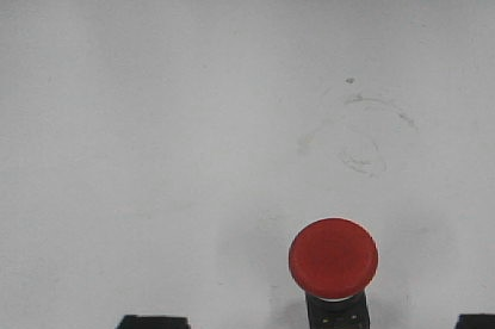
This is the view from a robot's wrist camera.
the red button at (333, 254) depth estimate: 25 cm
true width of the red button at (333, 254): 4 cm
